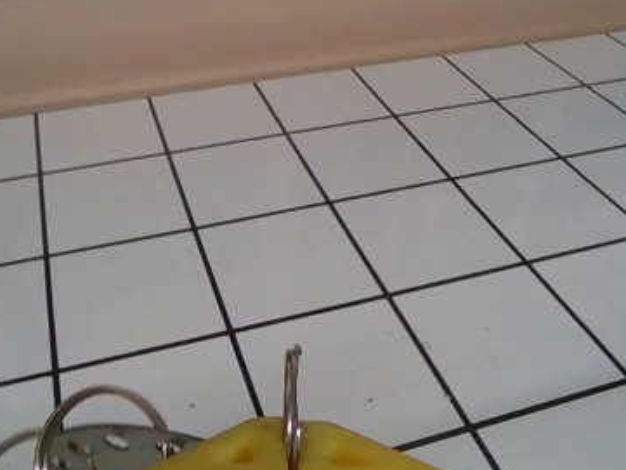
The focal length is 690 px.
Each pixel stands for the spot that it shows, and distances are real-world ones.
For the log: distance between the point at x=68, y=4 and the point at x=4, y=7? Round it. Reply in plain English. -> Roughly 0.05 m.
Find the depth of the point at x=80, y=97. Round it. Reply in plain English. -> It's 0.63 m away.
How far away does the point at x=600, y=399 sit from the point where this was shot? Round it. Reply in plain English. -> I'd say 0.37 m.
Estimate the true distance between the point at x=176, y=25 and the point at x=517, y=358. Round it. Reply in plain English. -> Straight line: 0.43 m.
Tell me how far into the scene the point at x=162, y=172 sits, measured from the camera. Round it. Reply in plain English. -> I'd estimate 0.52 m.
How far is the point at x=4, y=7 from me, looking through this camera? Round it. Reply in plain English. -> 0.56 m from the camera.
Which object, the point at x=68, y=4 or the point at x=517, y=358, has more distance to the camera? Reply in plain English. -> The point at x=68, y=4, it's more distant.
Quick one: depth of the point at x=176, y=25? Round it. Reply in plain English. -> About 0.62 m.
